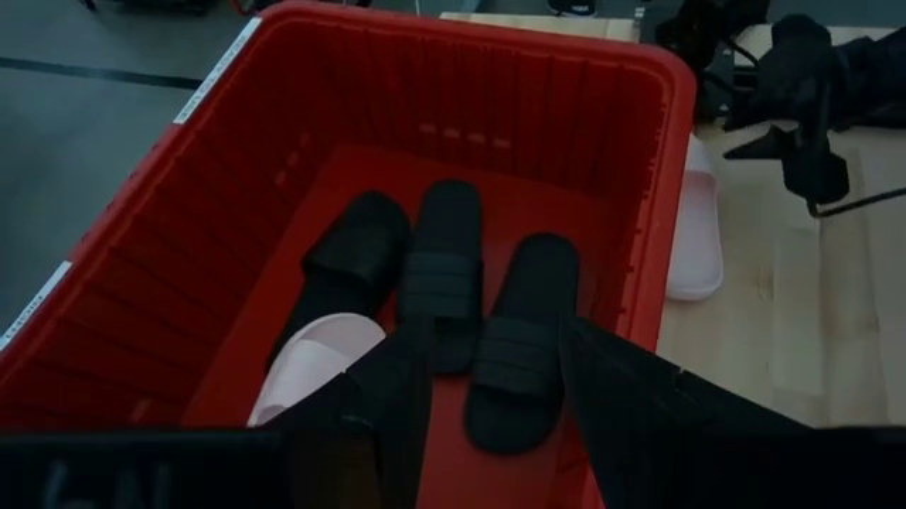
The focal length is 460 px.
Input: Would a sideways shift to the camera's right take the gripper toward or away from the ribbed black slide located at [514, 402]?
Output: Toward
Input: If this photo were flipped top to bottom, would the pink slide located at [341, 337] appear to the right or left of the ribbed black slide located at [514, 402]?
Output: Left
